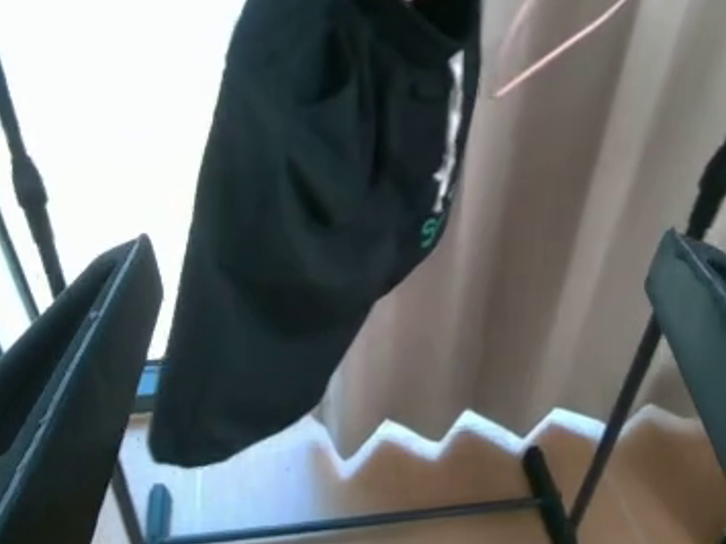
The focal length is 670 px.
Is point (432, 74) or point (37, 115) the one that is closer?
point (432, 74)

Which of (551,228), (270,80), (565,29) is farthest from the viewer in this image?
(551,228)

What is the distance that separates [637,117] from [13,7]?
0.936 meters

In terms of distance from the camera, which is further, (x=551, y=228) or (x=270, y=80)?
(x=551, y=228)

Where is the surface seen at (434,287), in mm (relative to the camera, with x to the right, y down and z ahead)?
(119, 25, 1107)

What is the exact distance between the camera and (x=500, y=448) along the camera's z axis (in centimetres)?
140.3

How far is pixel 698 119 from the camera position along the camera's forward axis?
100.1cm

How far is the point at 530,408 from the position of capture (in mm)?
1324

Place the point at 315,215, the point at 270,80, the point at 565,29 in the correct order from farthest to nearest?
1. the point at 565,29
2. the point at 315,215
3. the point at 270,80

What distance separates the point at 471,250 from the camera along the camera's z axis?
1.060m

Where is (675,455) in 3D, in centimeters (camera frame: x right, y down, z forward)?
(66.9, 39.1, 141.1)

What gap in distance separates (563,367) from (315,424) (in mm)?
530

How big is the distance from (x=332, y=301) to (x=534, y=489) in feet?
2.925

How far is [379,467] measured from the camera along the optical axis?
4.453ft

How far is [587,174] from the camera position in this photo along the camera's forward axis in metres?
0.993

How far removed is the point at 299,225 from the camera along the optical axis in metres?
0.530

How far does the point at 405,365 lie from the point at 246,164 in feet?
2.757

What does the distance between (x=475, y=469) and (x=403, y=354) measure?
0.319 meters

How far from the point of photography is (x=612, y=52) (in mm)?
886

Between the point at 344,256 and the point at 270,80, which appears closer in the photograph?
the point at 270,80

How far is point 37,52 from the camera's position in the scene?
1.029m

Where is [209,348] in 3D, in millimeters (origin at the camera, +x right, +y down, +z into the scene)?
(-126, 63, 548)

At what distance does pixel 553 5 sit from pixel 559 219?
1.089ft
